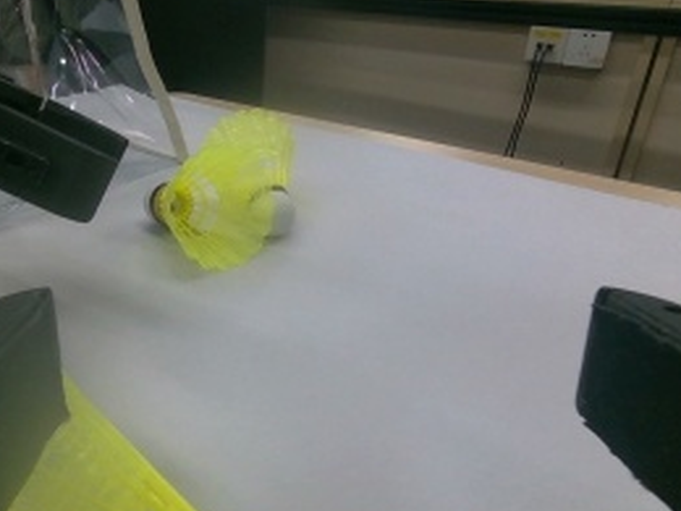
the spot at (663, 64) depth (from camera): 135.6 cm
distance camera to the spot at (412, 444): 19.9 cm
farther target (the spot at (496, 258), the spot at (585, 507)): the spot at (496, 258)
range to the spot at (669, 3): 129.6 cm
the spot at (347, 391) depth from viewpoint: 22.0 cm
